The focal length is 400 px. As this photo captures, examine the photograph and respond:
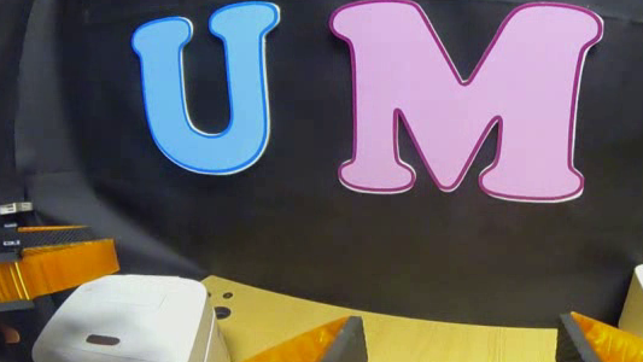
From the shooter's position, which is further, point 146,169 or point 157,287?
point 146,169

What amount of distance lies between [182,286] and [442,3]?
1.887 feet

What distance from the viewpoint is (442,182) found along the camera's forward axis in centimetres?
52.4

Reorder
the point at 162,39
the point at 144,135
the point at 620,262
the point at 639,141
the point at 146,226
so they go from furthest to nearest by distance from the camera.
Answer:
1. the point at 146,226
2. the point at 144,135
3. the point at 162,39
4. the point at 620,262
5. the point at 639,141

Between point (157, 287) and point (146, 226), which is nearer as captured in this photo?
point (157, 287)

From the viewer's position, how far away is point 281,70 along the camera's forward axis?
1.816 feet

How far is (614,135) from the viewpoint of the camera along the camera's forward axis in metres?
0.405

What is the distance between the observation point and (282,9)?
20.34 inches

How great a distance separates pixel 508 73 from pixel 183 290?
22.27 inches

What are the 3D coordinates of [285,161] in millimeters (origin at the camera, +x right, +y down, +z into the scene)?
(-59, -35, 617)

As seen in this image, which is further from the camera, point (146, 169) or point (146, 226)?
point (146, 226)

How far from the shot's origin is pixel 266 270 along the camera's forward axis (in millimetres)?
794

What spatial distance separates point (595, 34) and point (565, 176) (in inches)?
9.02

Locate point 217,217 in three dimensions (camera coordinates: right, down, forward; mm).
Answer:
(-211, 82, 754)

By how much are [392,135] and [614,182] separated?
334mm

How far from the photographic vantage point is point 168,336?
41.8 centimetres

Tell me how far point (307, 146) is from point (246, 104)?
12.5 centimetres

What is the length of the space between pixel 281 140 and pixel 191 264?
0.488 m

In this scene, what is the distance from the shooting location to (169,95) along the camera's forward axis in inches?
25.57

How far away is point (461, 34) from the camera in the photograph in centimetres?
43.4

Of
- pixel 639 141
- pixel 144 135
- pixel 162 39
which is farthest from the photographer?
pixel 144 135

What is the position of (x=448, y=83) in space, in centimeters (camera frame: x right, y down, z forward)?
(15.8, -14.2, 46.0)

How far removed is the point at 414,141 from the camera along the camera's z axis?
1.676 feet
